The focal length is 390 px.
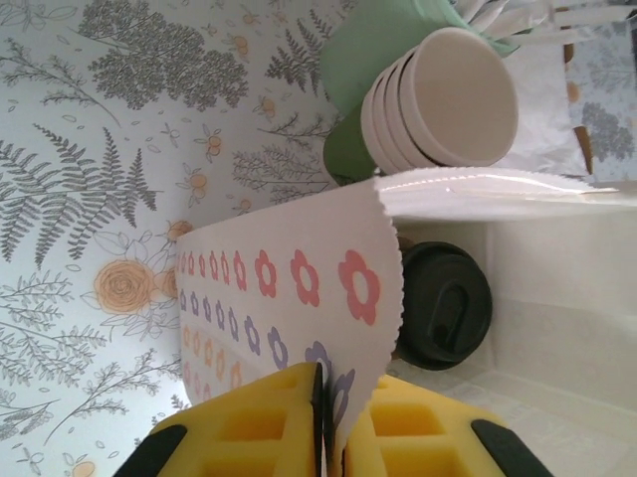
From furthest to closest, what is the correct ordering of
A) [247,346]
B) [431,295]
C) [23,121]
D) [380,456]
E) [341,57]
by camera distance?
[341,57] → [23,121] → [431,295] → [247,346] → [380,456]

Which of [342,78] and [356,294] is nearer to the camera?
[356,294]

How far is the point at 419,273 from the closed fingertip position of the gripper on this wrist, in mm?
163

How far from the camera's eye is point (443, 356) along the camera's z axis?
0.24m

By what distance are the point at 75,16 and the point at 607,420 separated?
432 millimetres

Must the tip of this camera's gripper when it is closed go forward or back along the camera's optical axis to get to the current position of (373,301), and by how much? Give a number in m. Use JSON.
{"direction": "back", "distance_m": 0.023}

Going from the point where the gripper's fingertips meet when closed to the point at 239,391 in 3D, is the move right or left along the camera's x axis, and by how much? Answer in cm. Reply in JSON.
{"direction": "left", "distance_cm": 1.8}

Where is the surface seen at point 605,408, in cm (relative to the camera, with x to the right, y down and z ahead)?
(14.8, 8.9, 20.0)

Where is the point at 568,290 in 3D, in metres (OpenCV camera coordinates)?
(0.143, 0.030, 0.222)

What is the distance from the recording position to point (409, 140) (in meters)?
0.24

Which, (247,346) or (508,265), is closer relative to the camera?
(247,346)

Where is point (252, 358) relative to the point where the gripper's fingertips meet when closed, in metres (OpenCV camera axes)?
(-0.027, 0.009, 0.049)

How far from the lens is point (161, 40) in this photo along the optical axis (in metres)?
0.32

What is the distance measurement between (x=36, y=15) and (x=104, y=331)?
0.23m

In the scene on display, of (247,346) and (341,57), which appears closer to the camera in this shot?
(247,346)

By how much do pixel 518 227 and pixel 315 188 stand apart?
0.18 m

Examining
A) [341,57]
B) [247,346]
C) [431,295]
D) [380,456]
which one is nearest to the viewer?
[380,456]

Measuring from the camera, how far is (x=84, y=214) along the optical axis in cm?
28.2

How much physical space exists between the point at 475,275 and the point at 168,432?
0.761 ft

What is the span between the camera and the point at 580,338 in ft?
0.70

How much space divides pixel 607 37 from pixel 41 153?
0.76 m

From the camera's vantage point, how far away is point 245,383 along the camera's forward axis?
15.1 cm

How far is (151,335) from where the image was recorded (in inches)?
11.57

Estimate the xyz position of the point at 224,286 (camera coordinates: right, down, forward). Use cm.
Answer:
(-4.3, 2.1, 17.2)

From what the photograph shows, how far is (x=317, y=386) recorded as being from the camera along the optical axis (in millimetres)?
81

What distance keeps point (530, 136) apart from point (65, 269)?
469 millimetres

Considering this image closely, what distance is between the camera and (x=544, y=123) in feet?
1.47
